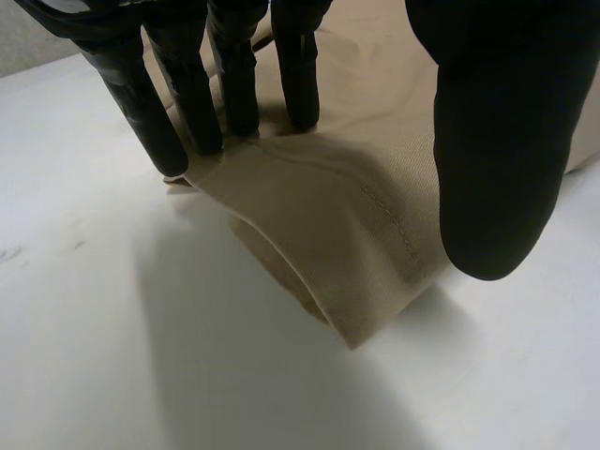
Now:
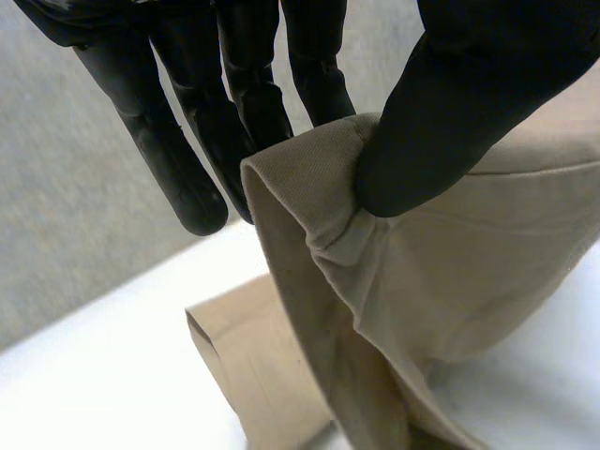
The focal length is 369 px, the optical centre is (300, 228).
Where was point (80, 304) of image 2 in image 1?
[34, 61]
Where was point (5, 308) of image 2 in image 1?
out of view
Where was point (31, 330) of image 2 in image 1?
out of view
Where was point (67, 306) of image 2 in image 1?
[17, 59]
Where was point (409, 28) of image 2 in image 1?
out of view
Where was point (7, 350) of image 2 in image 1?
out of view
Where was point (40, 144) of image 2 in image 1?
out of view
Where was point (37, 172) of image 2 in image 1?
out of view
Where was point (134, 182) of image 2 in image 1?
out of view
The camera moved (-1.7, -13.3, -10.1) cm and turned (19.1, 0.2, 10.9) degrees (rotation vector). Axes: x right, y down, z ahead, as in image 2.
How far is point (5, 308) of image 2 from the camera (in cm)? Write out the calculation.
In image 1: out of view, so can't triangulate
Estimated depth ≈ 68.7 cm
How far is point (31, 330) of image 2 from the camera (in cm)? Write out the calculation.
In image 1: out of view, so can't triangulate
Estimated depth ≈ 71.1 cm
